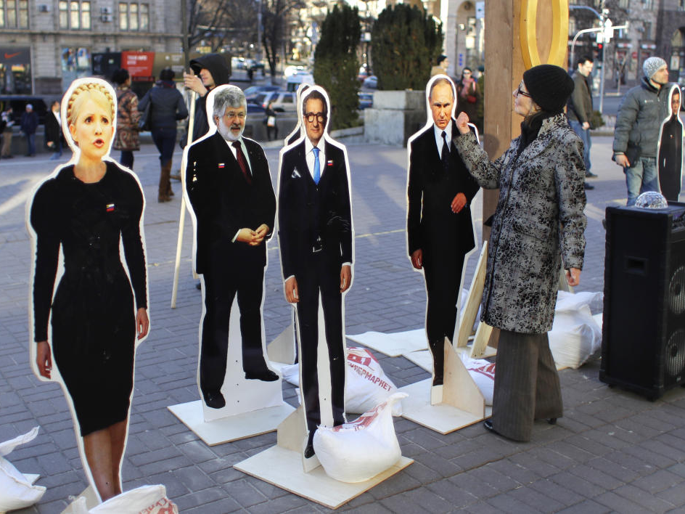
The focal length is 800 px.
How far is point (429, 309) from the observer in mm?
5011

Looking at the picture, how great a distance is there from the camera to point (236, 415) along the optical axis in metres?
4.82

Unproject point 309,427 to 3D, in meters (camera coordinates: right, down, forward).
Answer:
(-0.17, 0.90, 4.25)

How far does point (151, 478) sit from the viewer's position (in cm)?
407

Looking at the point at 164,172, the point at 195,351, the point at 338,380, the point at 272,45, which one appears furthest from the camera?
the point at 272,45

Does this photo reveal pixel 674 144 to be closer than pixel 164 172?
Yes

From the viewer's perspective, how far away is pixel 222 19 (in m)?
60.5

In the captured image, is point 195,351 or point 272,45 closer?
point 195,351

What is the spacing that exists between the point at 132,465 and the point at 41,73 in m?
58.6

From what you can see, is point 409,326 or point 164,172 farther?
point 164,172

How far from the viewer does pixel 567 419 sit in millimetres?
4822

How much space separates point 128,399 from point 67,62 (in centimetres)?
5890

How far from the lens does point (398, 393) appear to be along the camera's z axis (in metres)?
4.12

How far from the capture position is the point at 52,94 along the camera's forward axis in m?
57.6

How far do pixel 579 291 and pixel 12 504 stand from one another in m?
5.49

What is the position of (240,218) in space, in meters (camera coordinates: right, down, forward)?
(-0.55, -0.21, 4.34)

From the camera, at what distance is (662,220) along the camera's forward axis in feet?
15.8

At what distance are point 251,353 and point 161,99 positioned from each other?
7813mm

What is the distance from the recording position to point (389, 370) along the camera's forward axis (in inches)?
224

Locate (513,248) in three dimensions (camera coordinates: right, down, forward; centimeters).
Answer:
(94, -5, 440)

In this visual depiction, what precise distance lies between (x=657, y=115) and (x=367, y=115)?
12473 mm

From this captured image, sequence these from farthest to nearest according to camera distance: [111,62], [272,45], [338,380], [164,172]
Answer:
[272,45], [111,62], [164,172], [338,380]

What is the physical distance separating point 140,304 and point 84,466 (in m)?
0.73
